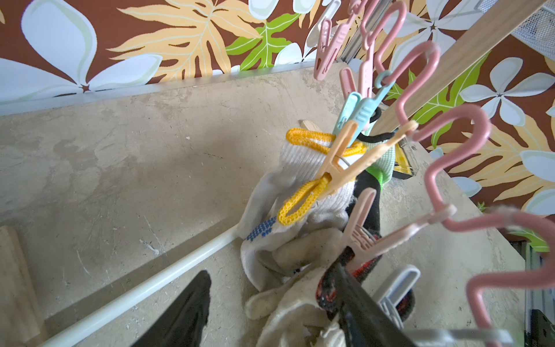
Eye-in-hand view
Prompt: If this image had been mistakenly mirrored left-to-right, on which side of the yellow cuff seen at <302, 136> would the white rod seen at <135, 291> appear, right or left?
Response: right

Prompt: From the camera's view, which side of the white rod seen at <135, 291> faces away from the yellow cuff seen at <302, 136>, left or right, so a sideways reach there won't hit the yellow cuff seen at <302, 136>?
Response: left

